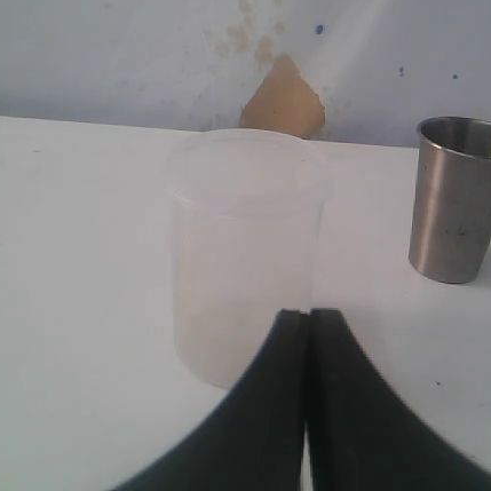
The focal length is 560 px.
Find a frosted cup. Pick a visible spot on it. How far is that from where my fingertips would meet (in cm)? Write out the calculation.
Where the fingertips would meet: pixel (307, 341), depth ≈ 12.0 cm
Frosted cup: pixel (245, 252), depth ≈ 29.2 cm
Ahead = object depth - fingertip depth = 29.2 - 12.0 = 17.2 cm
Right of the fingertips ≈ -3.0 cm
Down from the fingertips ≈ 0.0 cm
Total distance = √(ahead² + right² + down²) = √(17.2² + (-3.0)² + 0.0²) = 17.5 cm
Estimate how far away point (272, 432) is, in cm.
7.2
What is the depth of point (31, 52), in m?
0.743
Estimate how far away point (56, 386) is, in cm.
34.5
